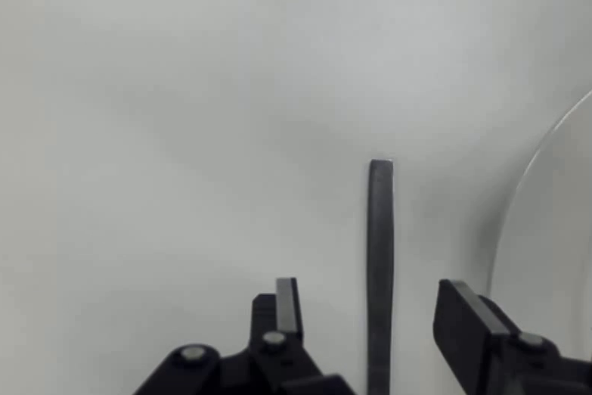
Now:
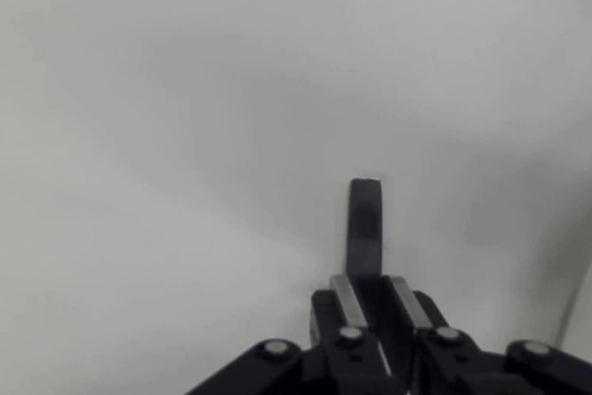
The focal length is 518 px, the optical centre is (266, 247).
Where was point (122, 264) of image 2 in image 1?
[179, 201]
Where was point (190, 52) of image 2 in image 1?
[240, 56]
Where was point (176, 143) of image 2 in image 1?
[226, 116]
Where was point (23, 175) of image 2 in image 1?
[111, 133]
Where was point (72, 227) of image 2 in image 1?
[144, 172]
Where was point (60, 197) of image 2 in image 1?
[137, 150]
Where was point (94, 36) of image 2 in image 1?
[173, 42]
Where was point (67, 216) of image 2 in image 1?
[141, 164]
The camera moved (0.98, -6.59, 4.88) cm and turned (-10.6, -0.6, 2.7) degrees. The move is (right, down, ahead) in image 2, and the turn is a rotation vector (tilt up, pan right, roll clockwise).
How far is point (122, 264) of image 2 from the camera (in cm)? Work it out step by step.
In image 1: (179, 201)
Lens distortion: small
Without the rotation = (179, 201) rotated by (10.6, 0.6, -2.7) degrees = (177, 106)
Disparity in y = 106 − 264 = -158 px
Pixels from centre = 106 − 247 = -141 px
Depth = (focal length × move down − pixels from centre × move ahead) ÷ disparity = (518 × (-6.59) − (-141) × 4.88) ÷ (-158) = (-3413.62 − (-688.08)) ÷ (-158) = -2725.54 ÷ (-158) = 17.3 cm
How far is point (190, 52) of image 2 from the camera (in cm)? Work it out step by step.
In image 1: (240, 56)
Lens distortion: small
Without the rotation = (240, 56) rotated by (10.6, 0.6, -2.7) degrees = (231, -61)
Disparity in y = -61 − 52 = -113 px
Pixels from centre = -61 − 247 = -308 px
Depth = (focal length × move down − pixels from centre × move ahead) ÷ disparity = (518 × (-6.59) − (-308) × 4.88) ÷ (-113) = (-3413.62 − (-1503.04)) ÷ (-113) = -1910.58 ÷ (-113) = 16.9 cm
